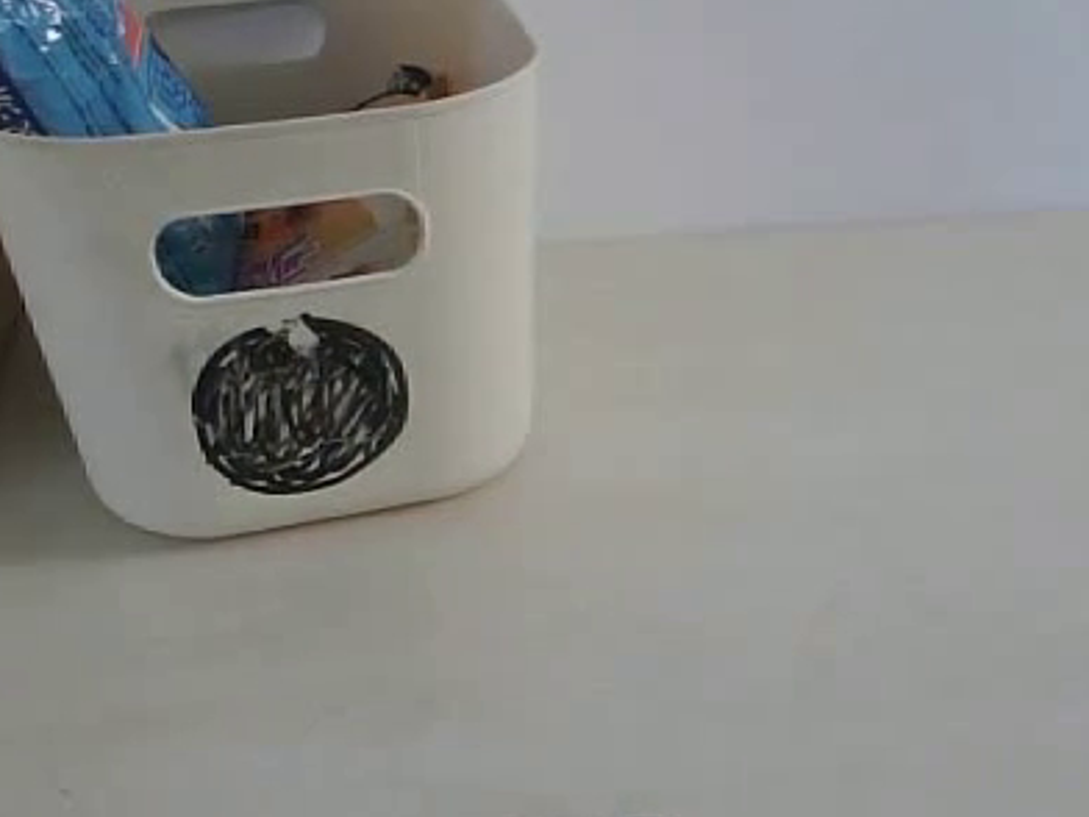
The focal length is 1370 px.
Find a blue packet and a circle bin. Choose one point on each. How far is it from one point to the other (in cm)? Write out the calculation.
Blue packet: pixel (62, 62), depth ≈ 42.0 cm
Circle bin: pixel (215, 429), depth ≈ 43.5 cm
Gap across the image ≈ 11.7 cm
Depth gap = 43.5 - 42.0 = 1.5 cm
Distance = √(gap across the image² + depth gap²) = √(11.7² + 1.5²) = 11.8 cm
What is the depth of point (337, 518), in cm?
47.8
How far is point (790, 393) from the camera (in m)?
0.54
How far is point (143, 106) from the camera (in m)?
0.45
